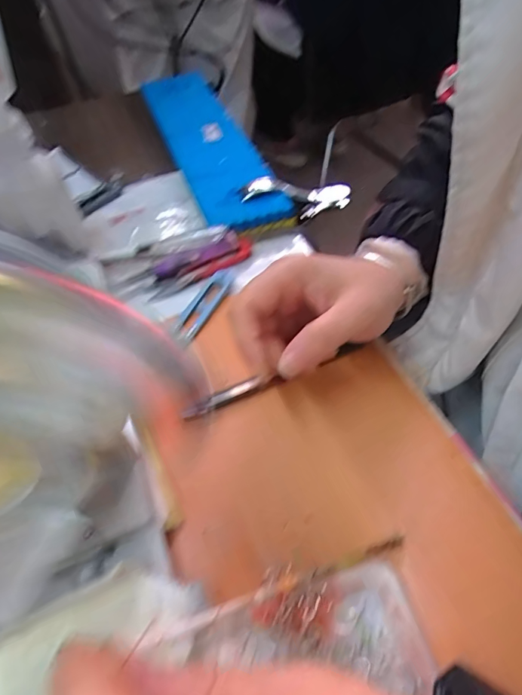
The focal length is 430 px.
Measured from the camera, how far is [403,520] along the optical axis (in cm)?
23.9

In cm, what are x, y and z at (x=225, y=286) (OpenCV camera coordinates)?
(-2.9, -5.0, 35.9)

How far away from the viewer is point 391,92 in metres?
1.305

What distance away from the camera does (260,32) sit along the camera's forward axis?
108.9 centimetres

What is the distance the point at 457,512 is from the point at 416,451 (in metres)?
0.040

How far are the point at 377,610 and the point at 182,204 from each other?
0.384 metres

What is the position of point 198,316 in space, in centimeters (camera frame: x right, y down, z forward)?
(-4.9, -2.4, 34.1)

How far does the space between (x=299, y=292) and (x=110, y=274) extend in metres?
0.195

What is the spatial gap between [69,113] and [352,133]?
1361mm

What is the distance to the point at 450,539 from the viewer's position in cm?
23.2

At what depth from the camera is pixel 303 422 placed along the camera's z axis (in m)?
0.276

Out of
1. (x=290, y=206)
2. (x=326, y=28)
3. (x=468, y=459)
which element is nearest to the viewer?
(x=468, y=459)

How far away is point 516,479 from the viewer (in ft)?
0.882

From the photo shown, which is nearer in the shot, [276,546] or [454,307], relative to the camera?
[276,546]

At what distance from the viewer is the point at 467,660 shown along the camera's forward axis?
198mm

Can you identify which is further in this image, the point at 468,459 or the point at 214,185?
the point at 214,185

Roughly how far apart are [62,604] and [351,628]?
0.141 m

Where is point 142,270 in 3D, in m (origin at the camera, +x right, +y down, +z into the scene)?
(-0.104, -0.068, 0.384)

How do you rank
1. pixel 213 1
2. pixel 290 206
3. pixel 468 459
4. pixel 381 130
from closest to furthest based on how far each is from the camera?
pixel 468 459, pixel 290 206, pixel 213 1, pixel 381 130

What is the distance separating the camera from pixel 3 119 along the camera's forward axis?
31.0 cm

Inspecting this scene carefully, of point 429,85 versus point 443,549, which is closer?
point 443,549

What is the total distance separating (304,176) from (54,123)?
125.3cm

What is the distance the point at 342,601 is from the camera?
216 mm
